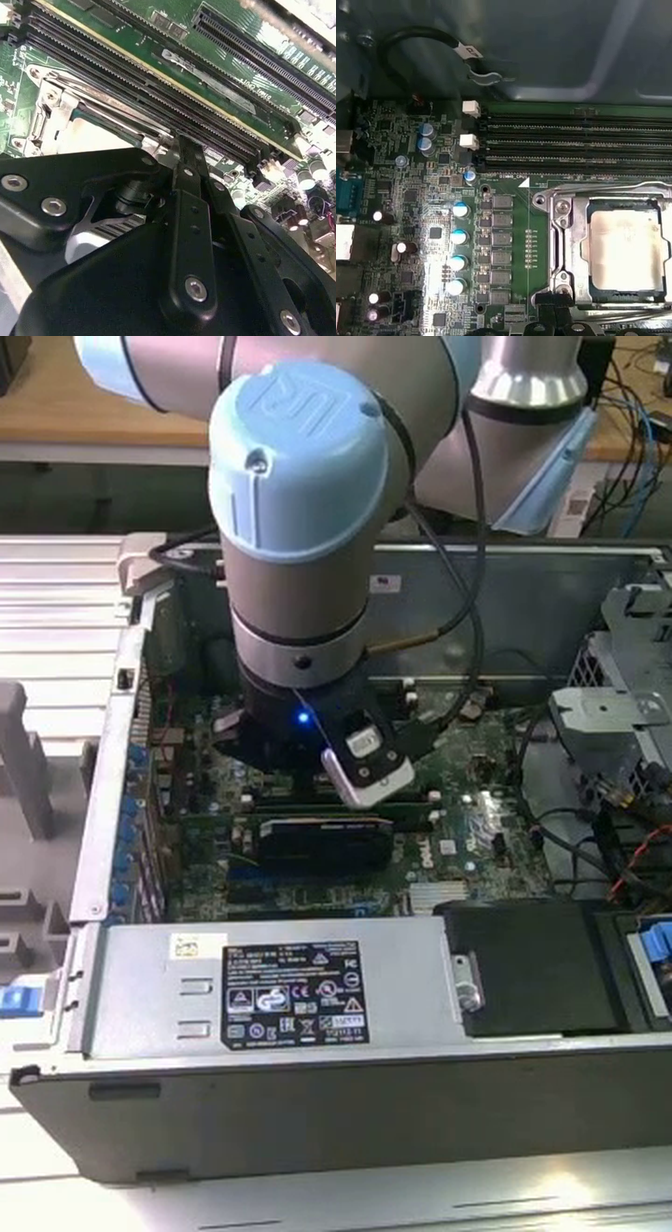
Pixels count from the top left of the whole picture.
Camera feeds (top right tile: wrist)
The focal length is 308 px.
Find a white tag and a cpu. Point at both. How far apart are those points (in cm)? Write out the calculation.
White tag: at (466, 50), depth ~ 15.2 cm
Cpu: at (626, 246), depth ~ 17.0 cm
Gap across the image ~ 13.2 cm
Depth gap = 17.0 - 15.2 = 1.8 cm
Distance = sqrt(gap across the image**2 + depth gap**2) = sqrt(13.2**2 + 1.8**2) = 13.3 cm
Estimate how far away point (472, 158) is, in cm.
16.8
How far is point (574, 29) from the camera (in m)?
0.14
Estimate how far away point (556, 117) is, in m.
0.19
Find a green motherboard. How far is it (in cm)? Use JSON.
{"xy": [436, 232], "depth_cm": 17.5}
